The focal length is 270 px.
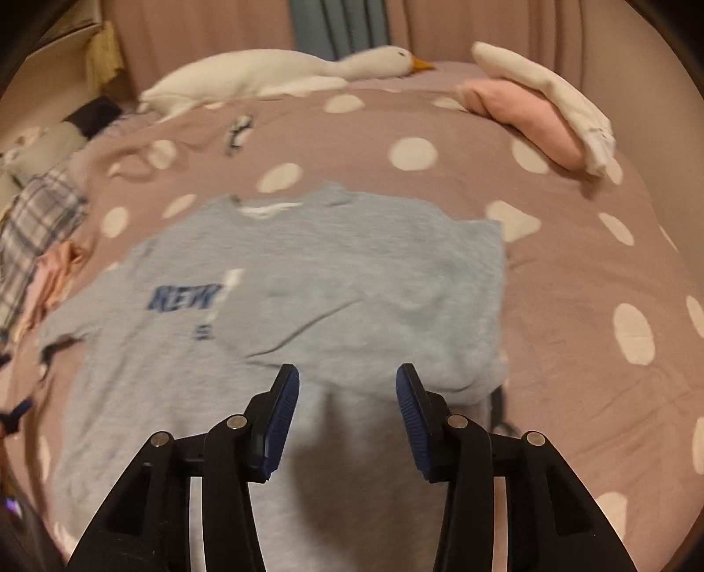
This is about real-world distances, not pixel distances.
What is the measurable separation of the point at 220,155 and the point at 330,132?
0.215 metres

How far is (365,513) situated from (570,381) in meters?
0.162

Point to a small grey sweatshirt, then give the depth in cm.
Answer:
(308,286), 20.7 cm

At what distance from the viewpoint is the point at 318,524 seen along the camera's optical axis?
0.110 meters

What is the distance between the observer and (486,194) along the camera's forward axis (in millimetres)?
274

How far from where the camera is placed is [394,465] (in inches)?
5.07

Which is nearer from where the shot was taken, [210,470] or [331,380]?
[210,470]

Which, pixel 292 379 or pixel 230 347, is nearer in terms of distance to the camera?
pixel 292 379

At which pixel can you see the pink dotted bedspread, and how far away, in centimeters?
(549, 308), 17.8 centimeters

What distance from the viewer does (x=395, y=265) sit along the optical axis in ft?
0.699

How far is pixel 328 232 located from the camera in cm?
25.6

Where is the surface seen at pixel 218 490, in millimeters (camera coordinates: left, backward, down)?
(32, -47, 45)

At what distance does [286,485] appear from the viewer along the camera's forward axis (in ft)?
0.413

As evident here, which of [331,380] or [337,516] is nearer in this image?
[337,516]

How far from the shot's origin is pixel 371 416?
0.147 m

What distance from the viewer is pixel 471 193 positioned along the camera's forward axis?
28.0 cm

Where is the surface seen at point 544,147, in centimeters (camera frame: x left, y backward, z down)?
(-29.3, -28.4, -23.3)

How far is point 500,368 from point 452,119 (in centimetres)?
37.6

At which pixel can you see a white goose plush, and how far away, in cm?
(282, 75), 45.7 cm

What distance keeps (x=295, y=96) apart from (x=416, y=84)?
36.4cm
